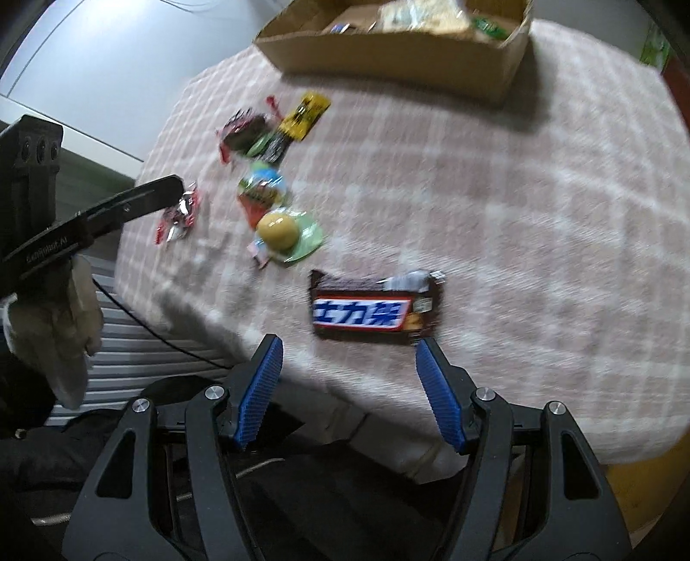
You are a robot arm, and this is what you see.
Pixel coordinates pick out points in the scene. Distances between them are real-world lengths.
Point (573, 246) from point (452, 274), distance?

Looks like 82 mm.

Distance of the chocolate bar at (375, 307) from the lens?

It's about 139 mm away.

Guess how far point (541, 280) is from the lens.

121 mm, roughly.

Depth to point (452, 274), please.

About 143 mm from the camera.

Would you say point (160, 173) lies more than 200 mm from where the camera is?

yes

